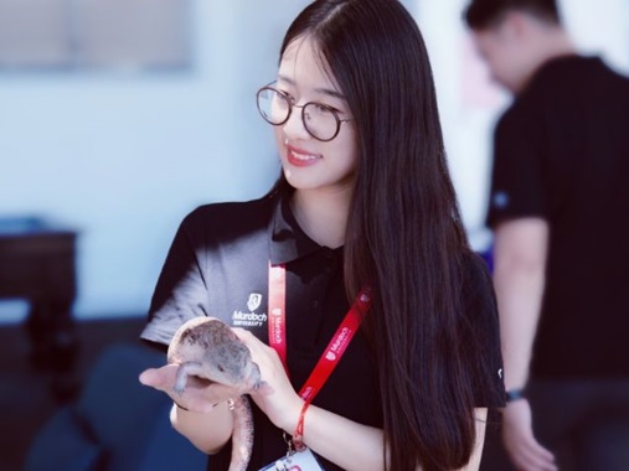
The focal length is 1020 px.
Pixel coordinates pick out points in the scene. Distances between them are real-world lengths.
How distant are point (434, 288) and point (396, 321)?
0.24ft

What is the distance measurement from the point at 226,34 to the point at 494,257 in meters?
4.69

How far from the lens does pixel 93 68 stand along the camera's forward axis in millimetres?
6562

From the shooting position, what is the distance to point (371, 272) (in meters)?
1.27

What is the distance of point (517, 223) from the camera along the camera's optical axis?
2.18 meters

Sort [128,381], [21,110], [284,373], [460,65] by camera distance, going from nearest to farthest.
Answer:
[284,373]
[128,381]
[460,65]
[21,110]

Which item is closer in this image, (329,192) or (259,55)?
(329,192)

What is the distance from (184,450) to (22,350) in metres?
4.47

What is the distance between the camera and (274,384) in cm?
120

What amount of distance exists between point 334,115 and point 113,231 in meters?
5.61

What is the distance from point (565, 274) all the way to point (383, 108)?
119 centimetres

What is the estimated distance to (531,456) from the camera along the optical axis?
2109mm

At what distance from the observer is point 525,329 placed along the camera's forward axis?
2152 millimetres

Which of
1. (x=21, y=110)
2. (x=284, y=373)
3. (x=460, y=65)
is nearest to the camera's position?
(x=284, y=373)

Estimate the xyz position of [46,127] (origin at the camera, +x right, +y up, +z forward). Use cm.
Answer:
(-169, 68, 641)

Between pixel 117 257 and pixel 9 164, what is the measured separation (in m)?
0.94

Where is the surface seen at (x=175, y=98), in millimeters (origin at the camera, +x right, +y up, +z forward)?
(-907, 895, 6664)

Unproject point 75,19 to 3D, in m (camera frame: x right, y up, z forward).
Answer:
(-1.54, 1.39, 6.56)

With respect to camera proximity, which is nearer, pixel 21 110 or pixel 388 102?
pixel 388 102

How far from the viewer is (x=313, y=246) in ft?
4.30

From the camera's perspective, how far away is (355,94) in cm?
123

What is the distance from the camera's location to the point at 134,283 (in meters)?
6.79

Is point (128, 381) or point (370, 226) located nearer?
point (370, 226)
